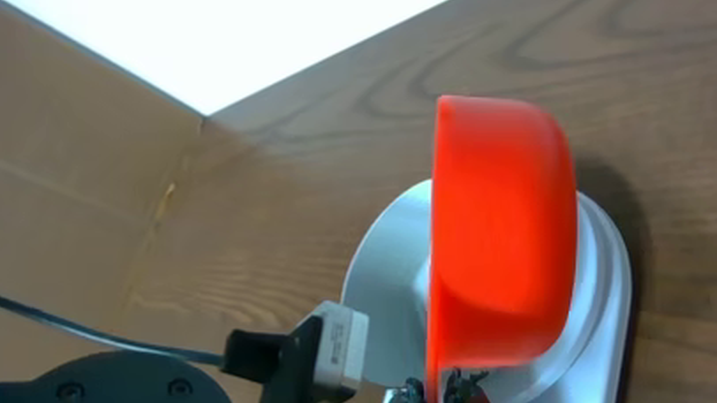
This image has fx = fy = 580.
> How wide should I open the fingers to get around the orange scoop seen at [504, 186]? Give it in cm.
2.4 cm.
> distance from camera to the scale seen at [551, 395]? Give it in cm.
28.7 cm.
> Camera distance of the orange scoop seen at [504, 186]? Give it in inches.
3.7 in.
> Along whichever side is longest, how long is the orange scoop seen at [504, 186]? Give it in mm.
47 mm.
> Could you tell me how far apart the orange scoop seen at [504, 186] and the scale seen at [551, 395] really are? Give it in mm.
220 mm.
